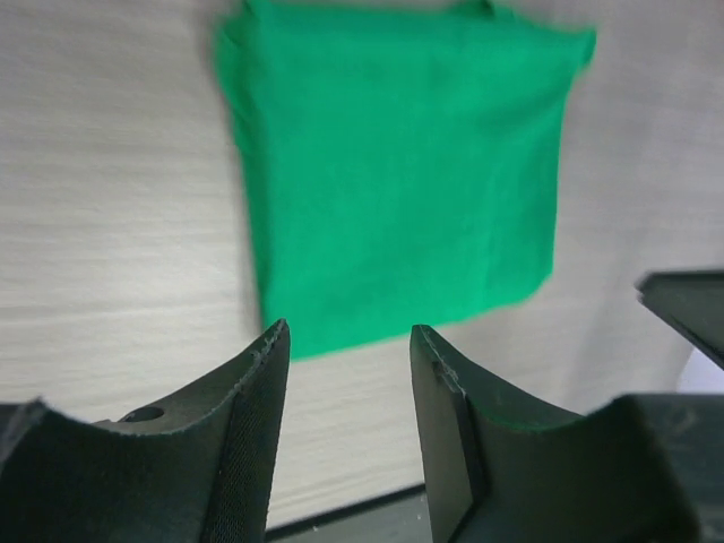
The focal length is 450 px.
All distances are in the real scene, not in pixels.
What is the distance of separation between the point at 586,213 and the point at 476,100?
6.88 inches

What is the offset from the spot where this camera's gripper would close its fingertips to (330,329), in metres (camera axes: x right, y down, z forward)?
(-0.020, 0.022, 0.169)

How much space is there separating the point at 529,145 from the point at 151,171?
26.2cm

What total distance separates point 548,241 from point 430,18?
21.7 cm

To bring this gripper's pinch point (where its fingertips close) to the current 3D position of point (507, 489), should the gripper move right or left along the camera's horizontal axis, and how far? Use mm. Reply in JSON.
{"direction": "right", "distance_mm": 23}

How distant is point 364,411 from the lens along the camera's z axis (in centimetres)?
38.1

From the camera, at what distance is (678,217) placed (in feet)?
1.542

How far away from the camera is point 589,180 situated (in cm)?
38.5

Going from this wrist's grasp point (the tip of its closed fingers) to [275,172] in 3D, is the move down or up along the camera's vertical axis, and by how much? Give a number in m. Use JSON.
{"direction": "up", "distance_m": 0.077}

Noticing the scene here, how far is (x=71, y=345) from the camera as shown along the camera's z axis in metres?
0.252

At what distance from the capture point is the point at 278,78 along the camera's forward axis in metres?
0.239

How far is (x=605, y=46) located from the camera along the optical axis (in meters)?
0.331

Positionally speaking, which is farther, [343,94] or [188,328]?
[188,328]

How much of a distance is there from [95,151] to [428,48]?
19.5cm

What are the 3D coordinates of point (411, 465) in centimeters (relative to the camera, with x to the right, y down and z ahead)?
(4.8, 19.2, 44.4)

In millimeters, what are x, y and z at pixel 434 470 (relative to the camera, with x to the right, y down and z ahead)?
(16, 44, 98)

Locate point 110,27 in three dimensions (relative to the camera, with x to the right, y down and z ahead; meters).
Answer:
(-0.116, -0.113, 0.201)

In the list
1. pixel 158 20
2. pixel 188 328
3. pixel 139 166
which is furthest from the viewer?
pixel 188 328

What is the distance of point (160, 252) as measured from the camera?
252 mm

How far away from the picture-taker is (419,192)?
0.305m

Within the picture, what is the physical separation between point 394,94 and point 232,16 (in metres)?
0.100

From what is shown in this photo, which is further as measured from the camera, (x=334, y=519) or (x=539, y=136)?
(x=334, y=519)

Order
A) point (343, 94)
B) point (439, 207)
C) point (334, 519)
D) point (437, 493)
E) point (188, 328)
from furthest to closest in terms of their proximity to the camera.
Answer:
1. point (334, 519)
2. point (439, 207)
3. point (188, 328)
4. point (343, 94)
5. point (437, 493)

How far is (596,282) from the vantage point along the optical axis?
0.453 m

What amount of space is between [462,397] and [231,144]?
0.209 m

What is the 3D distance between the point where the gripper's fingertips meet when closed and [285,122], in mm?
149

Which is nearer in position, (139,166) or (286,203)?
(139,166)
